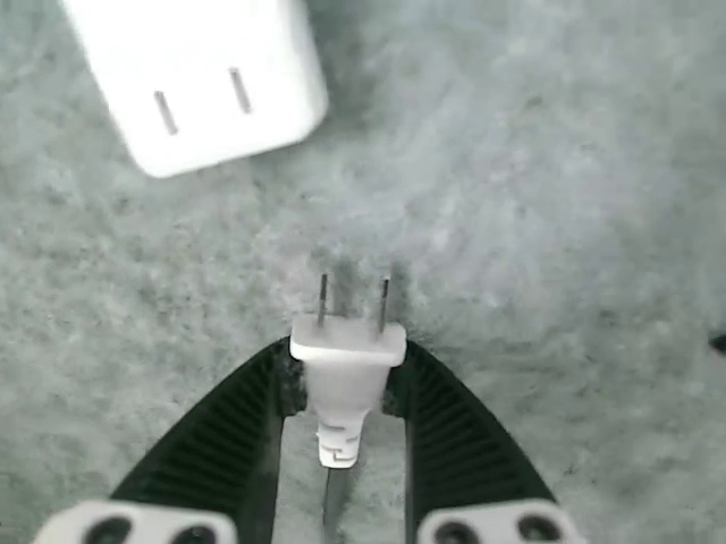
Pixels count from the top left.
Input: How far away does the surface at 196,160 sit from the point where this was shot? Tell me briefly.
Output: Looks like 8.0 cm.
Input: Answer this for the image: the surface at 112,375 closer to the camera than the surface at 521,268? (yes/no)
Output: no
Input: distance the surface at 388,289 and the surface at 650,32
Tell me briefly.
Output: Roughly 6.6 cm in a straight line.
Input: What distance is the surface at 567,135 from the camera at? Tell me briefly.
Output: The surface at 567,135 sits about 9.2 cm away.
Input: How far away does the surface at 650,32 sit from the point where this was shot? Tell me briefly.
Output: Maybe 8.3 cm.
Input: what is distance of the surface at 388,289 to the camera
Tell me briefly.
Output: The camera is 11.1 cm from the surface at 388,289.
